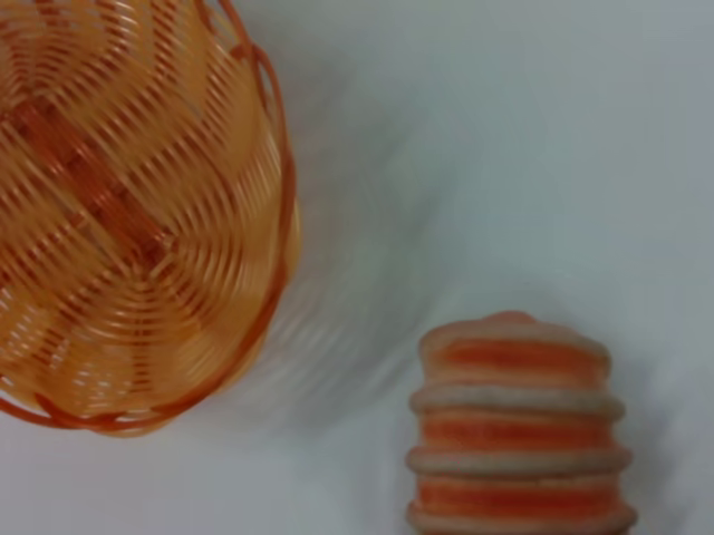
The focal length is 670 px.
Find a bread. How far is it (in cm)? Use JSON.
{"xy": [519, 436], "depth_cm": 17.4}
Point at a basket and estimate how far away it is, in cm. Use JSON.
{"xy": [124, 213], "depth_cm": 21.9}
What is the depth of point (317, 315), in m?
0.22
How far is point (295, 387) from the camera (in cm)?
21.5
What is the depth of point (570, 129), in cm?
22.7
